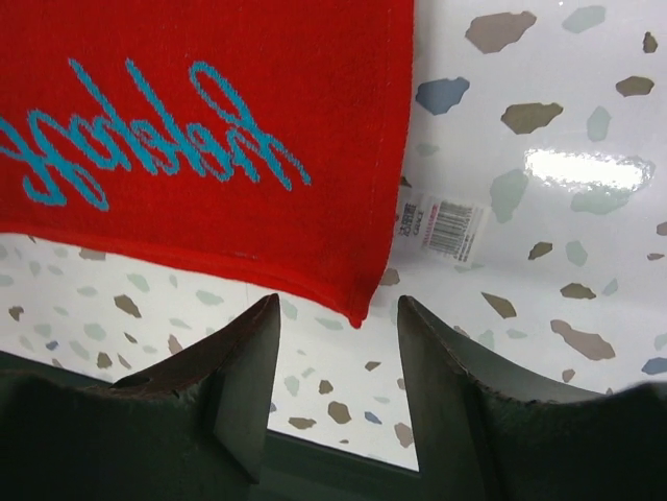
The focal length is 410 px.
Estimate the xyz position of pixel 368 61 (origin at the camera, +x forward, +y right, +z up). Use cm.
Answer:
(14.3, 0.9, 6.9)

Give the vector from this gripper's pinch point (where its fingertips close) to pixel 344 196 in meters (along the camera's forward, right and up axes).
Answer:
(0.021, 0.002, 0.043)

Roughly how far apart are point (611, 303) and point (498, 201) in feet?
0.21

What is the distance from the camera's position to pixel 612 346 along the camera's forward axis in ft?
0.58

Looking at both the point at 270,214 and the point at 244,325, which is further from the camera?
the point at 270,214

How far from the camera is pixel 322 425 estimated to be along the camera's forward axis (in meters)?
0.26

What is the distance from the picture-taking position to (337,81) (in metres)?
0.15

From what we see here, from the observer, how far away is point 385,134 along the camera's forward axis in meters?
0.15

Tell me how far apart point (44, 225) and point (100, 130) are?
8.0cm

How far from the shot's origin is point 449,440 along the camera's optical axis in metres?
0.08

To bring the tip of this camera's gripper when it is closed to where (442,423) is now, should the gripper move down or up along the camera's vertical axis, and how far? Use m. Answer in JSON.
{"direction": "down", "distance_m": 0.017}

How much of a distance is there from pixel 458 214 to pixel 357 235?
4.2 cm

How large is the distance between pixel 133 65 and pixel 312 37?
0.08 m

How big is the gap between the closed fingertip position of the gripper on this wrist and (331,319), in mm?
67

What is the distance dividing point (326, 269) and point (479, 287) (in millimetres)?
69

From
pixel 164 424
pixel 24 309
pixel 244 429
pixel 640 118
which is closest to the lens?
pixel 164 424

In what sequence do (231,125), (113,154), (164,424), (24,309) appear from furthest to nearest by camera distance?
(24,309), (113,154), (231,125), (164,424)

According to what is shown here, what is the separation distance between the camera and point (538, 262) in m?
0.17

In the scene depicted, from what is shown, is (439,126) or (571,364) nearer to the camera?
(439,126)

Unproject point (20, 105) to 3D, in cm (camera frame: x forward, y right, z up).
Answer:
(19.7, -15.6, 7.3)

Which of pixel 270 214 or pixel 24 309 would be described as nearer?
pixel 270 214

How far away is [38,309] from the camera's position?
286 mm

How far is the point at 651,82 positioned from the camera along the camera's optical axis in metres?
0.13

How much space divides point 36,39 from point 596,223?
0.25 meters

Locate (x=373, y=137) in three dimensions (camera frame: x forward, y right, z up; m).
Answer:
(0.155, 0.012, 0.045)

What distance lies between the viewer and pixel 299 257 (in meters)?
0.19

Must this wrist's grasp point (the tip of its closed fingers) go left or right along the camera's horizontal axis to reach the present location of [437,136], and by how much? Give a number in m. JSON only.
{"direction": "right", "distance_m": 0.038}
